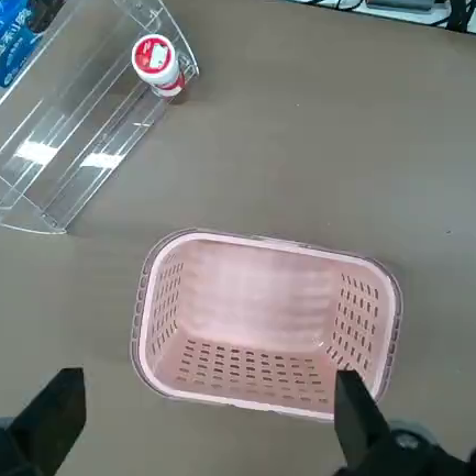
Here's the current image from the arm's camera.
Prompt: I'm wondering whether the small red-and-white bottle is less wide than 100 millimeters. Return JSON.
Response: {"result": true}

Prompt: How far is the small red-and-white bottle from where the picture was taken in mm? No need to be exact. Return JSON.
Response: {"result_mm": 519}

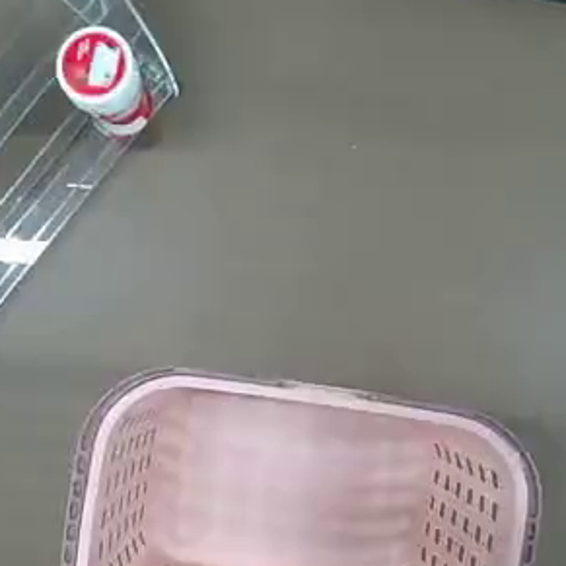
Prompt: I'm wondering whether the small red-capped bottle is less wide than 30 millimeters. Return JSON.
Response: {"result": false}

Prompt: How far is the small red-capped bottle from where the picture was taken in mm? No need to be exact. Return JSON.
Response: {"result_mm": 520}

